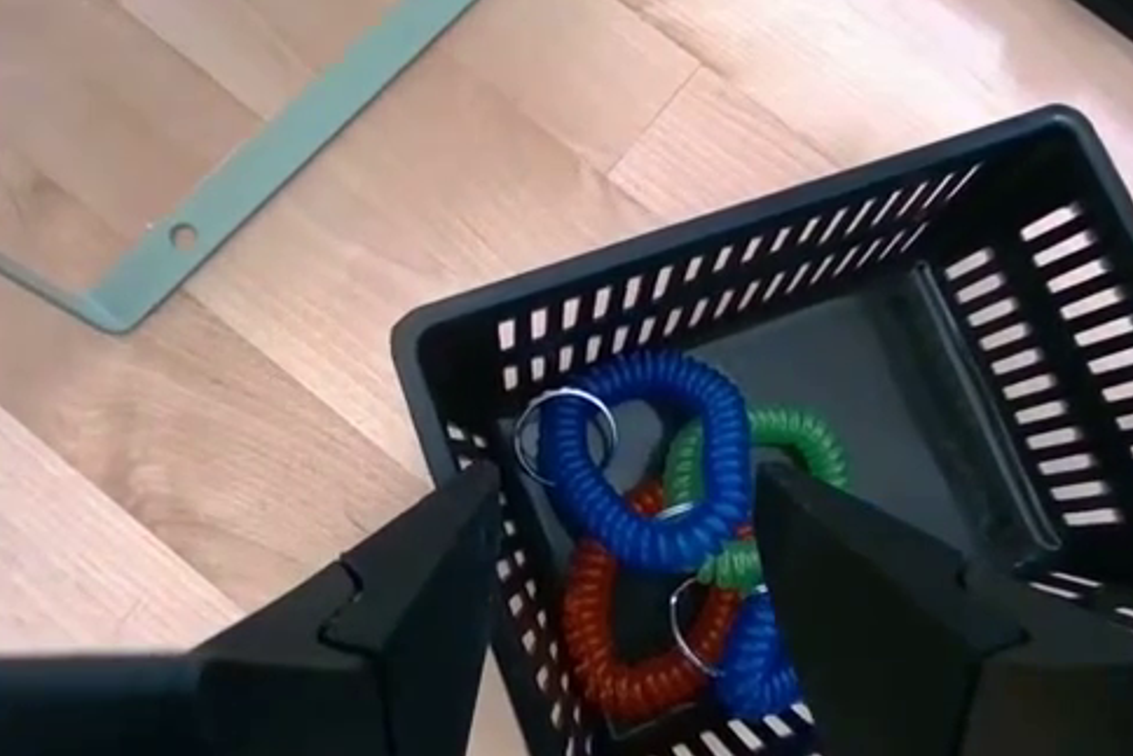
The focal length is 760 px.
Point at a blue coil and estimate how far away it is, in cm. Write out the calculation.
Pixel: (759, 691)
Opposite edges: (735, 623), (767, 716)
Size in the image = √((767 - 735)² + (716 - 623)²) = 98 px
Real size ≈ 2.1 cm
Depth = focal length · real size / size in the image = 760 · 2.1 / 98 = 16.3 cm
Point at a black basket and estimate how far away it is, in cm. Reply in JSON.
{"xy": [935, 298], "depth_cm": 20.6}
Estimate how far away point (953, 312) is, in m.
0.20
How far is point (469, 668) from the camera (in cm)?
8.5
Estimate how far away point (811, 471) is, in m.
0.19
